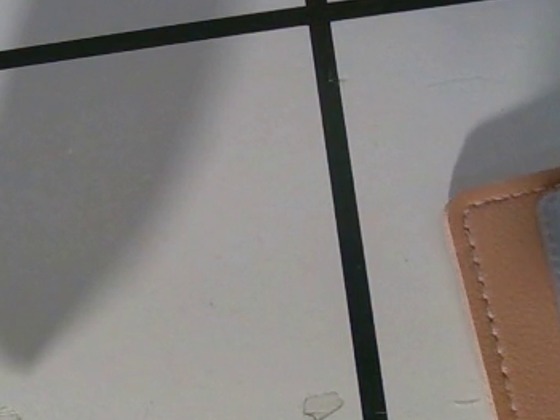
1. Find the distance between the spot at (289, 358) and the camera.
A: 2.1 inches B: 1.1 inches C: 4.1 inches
C
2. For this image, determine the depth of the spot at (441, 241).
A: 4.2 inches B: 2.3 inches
A
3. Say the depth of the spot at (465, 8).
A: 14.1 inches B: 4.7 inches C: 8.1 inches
B
